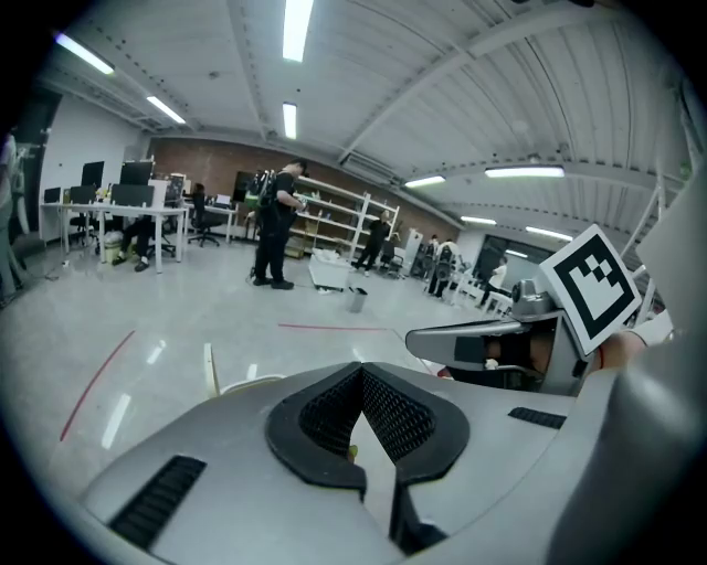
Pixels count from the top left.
Is it point (266, 137) or point (453, 222) that's closer to the camera? Tell me briefly. Between point (266, 137) and point (453, 222), the lens is nearest to point (266, 137).
distance camera point (218, 315)
Tell me briefly. The range from the camera to point (218, 315) is 116 centimeters.
distance camera point (319, 225)
Tell me briefly. Point (319, 225) sits 416 centimeters from the camera.
Does point (415, 298) or point (272, 187) sit farther from the camera? Tell me briefly. When point (415, 298) and point (272, 187) are compared by camera distance, the farther is point (415, 298).
What's the distance from my viewpoint to point (367, 349)? Tell me briefly. Seen from the camera, point (367, 349) lies at a depth of 140 centimeters.
Please compute the straight-line distance between point (453, 222) and point (218, 315). Tell me briefly. Point (218, 315) lies at a distance from point (453, 222) of about 666 centimeters.
